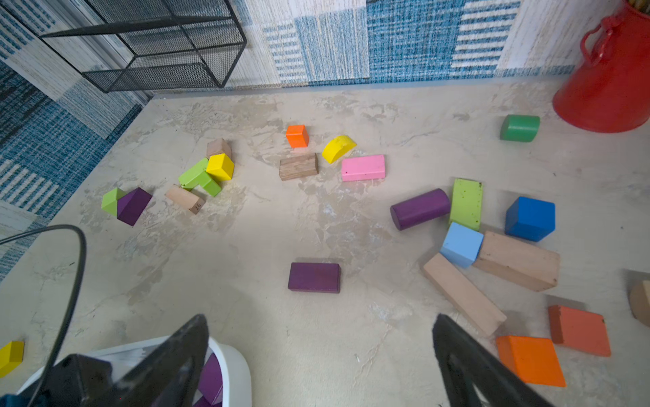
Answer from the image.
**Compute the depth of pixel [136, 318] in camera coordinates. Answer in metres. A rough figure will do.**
That's 0.31 metres.

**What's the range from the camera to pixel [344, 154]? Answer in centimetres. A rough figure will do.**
I'd estimate 36 centimetres.

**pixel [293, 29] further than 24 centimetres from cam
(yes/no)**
yes

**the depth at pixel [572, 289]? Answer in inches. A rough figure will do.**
Depth: 9 inches.

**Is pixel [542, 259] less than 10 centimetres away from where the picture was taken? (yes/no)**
no

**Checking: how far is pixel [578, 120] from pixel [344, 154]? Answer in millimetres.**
Roughly 299 millimetres.

